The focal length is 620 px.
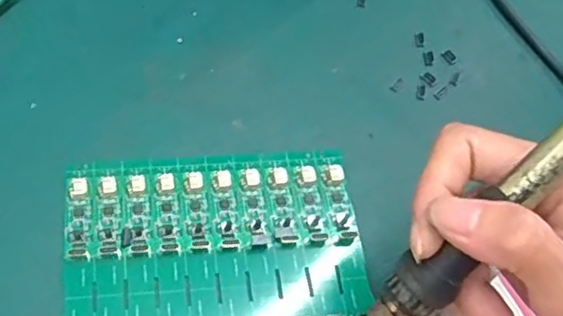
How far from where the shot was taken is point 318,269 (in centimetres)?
29.6

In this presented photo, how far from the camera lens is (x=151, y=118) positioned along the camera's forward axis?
317mm

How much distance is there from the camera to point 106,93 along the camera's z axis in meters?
0.320

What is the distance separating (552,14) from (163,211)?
26.5cm

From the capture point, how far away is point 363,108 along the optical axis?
1.130 feet

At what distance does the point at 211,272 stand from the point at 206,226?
0.022 m

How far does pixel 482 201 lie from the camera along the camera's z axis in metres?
0.220

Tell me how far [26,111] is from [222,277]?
0.134 meters

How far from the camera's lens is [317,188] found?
1.032 feet

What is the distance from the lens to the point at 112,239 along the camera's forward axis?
284mm

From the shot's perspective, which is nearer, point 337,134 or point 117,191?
point 117,191

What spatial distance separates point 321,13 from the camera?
36.8 cm

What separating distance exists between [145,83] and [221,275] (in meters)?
0.112

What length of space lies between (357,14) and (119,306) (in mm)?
217

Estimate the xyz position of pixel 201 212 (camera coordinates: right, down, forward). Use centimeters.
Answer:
(-4.0, 2.6, 29.9)

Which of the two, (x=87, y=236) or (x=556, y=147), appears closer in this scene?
(x=556, y=147)

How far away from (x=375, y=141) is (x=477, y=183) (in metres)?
0.100

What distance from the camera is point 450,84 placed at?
36.0 cm

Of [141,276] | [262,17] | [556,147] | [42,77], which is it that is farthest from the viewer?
[262,17]

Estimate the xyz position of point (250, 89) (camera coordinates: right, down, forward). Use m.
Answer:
(-0.018, -0.038, 0.338)

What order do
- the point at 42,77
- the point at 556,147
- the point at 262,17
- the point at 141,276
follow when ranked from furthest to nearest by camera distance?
the point at 262,17
the point at 42,77
the point at 141,276
the point at 556,147

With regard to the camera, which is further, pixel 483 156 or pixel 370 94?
pixel 370 94

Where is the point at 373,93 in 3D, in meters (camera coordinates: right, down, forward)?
(0.048, -0.036, 0.349)
